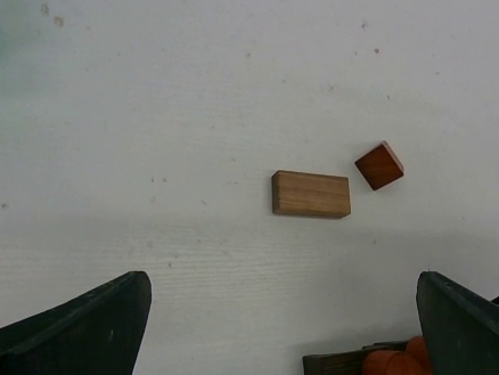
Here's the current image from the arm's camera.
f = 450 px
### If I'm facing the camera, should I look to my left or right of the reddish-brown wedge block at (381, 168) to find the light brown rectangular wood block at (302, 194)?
right

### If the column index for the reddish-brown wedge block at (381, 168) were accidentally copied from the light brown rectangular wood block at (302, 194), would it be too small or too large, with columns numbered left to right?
too small

